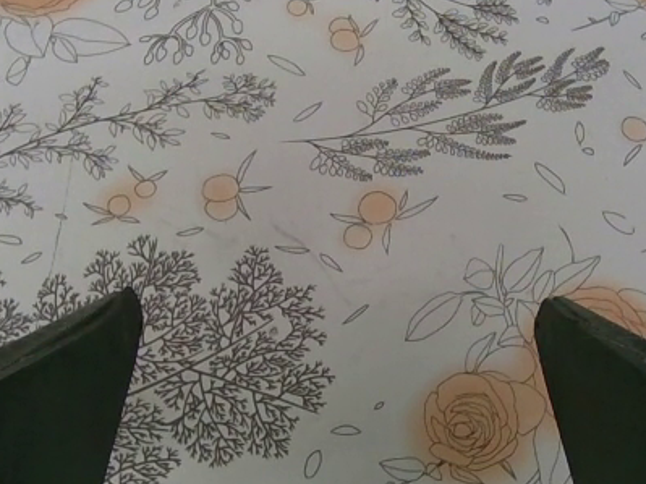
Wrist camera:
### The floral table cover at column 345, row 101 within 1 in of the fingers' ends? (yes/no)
no

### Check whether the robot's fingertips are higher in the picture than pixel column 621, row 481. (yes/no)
yes

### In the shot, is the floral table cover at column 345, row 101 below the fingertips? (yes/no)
no

